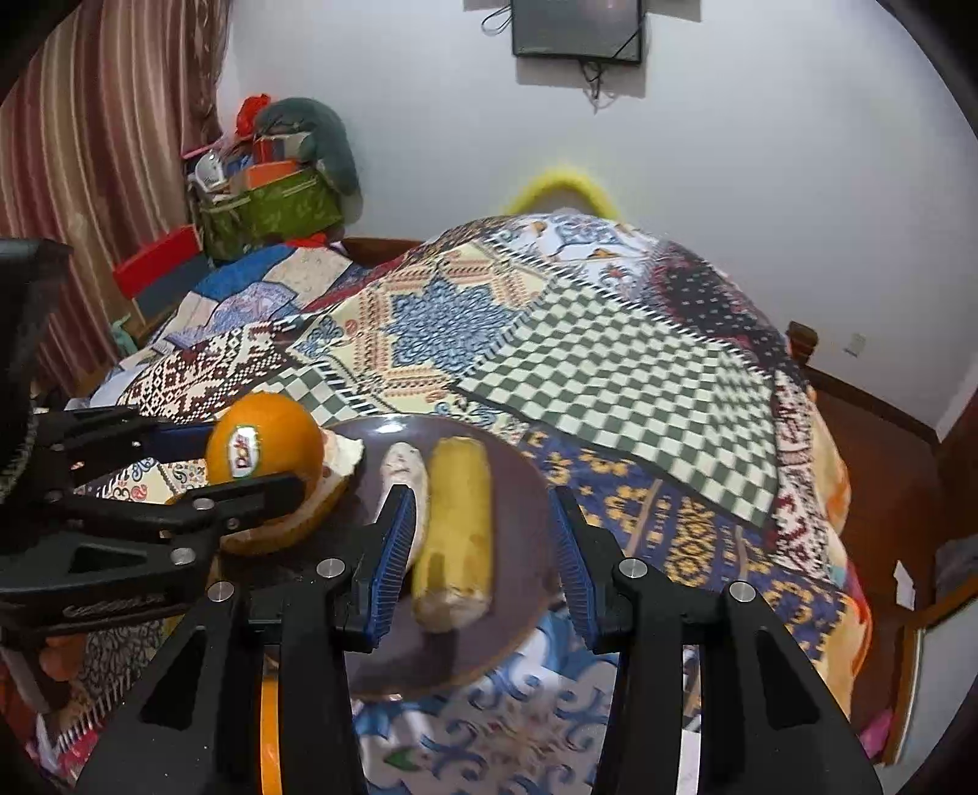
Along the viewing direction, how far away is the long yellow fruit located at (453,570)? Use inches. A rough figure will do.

6 in

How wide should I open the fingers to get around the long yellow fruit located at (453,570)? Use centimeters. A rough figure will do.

3 cm

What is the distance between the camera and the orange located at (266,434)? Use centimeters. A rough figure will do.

13 cm

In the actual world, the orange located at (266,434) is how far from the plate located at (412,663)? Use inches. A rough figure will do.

5 in

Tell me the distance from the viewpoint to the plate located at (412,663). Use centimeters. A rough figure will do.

14 cm

